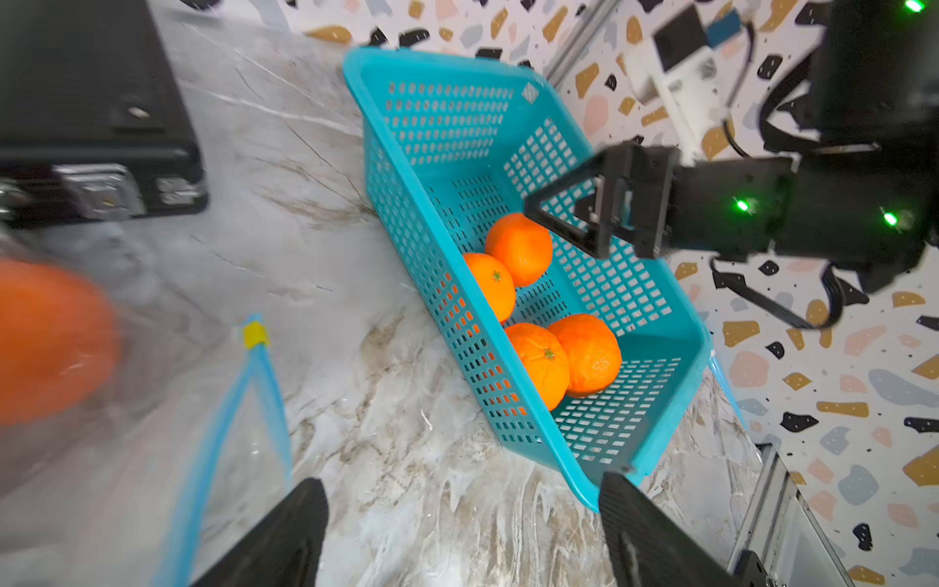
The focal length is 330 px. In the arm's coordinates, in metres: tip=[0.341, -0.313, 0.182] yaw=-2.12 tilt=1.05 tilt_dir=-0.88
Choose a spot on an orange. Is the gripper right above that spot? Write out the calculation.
Orange: at (520, 245)
Spot straight below the gripper: (343, 495)
Offset right in the picture ≈ 0.120 m
Offset up in the picture ≈ 0.198 m
Picture right, in the arm's axes = (cos(yaw), sin(yaw)) = (cos(-2.12), sin(-2.12)) = (-0.522, -0.853)
Picture up, in the arm's axes = (-sin(yaw), cos(yaw)) = (0.853, -0.522)
Move = offset right × picture right + offset up × picture up = 0.120 × (-0.522, -0.853) + 0.198 × (0.853, -0.522) = (0.106, -0.206) m
Goal = tip + move = (0.341, -0.313) + (0.106, -0.206) = (0.447, -0.519) m
Length of the move = √(0.106² + (-0.206)²) = 0.232 m
Lined up (within 0.02 m)? 0.232 ≥ 0.02, so no
